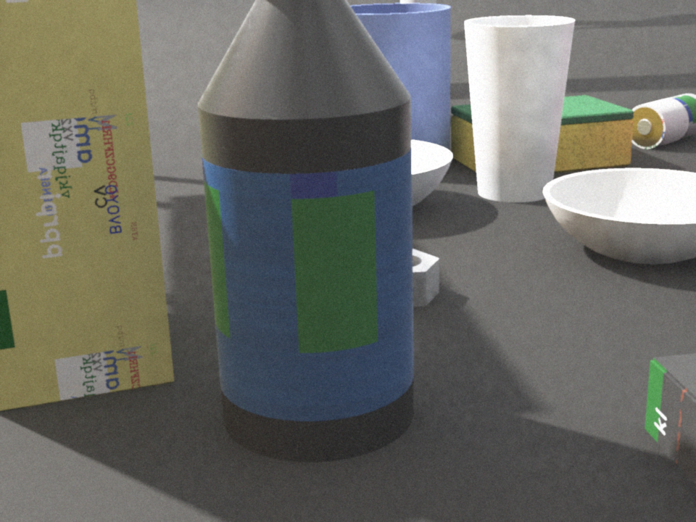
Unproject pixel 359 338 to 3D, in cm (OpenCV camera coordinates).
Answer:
(0.4, 2.4, 30.3)

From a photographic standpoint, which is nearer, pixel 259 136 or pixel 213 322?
pixel 259 136

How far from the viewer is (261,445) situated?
31.7 cm

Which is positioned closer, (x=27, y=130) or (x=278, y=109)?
(x=278, y=109)

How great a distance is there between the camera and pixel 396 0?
2.177 meters

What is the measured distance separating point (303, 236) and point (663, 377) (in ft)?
0.409

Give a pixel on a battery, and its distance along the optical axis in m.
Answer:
[664, 121], 0.700 m

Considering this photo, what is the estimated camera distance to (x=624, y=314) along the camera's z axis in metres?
0.421

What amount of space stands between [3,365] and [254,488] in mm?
111

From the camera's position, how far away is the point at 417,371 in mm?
374

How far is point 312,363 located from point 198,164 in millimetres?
436

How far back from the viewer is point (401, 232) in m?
0.305

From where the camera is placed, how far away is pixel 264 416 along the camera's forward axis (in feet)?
1.024

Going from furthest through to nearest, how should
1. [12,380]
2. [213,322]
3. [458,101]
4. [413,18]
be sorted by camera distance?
[458,101] > [413,18] > [213,322] > [12,380]

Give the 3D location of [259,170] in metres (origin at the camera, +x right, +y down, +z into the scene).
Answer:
(-0.026, -0.027, 0.284)

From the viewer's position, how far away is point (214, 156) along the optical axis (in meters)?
0.294

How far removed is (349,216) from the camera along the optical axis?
11.36 inches

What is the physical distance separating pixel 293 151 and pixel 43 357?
0.137 metres
